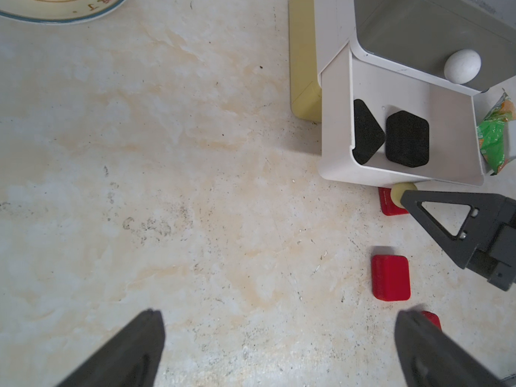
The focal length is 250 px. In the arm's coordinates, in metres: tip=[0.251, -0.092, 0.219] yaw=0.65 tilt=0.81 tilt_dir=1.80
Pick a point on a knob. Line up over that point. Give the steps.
Knob: pixel (401, 191)
Where the gripper would land: (196, 269)
Error right in the picture ≈ 0.194 m
Error up in the picture ≈ 0.077 m
Picture right, in the arm's axes = (cos(yaw), sin(yaw)) = (cos(0.65), sin(0.65)) = (0.796, 0.605)
Picture up, in the arm's axes = (-sin(yaw), cos(yaw)) = (-0.605, 0.796)
Move = error right × picture right + error up × picture up = 0.194 × (0.796, 0.605) + 0.077 × (-0.605, 0.796) = (0.108, 0.179) m
New position = tip + move = (0.251, -0.092) + (0.108, 0.179) = (0.359, 0.087) m
Length of the move = √(0.108² + 0.179²) = 0.209 m
Lined up before the move (within 0.02 m)? 0.209 ≥ 0.02, so no
